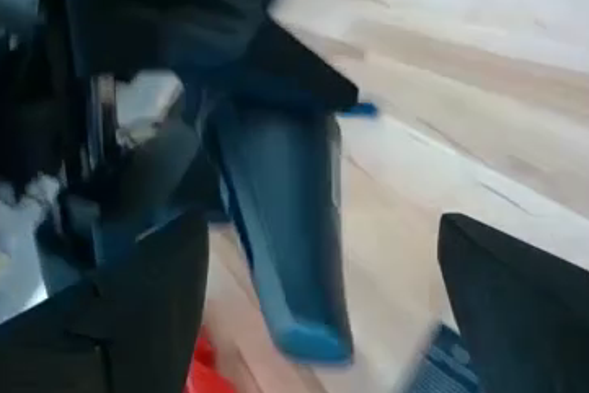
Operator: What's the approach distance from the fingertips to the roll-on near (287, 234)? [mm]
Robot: Roughly 21 mm.
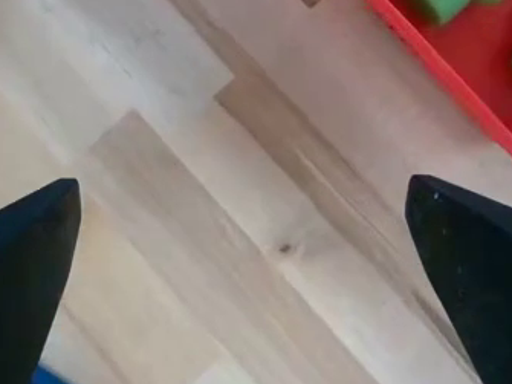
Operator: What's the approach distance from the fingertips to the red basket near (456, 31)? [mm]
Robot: Roughly 115 mm.
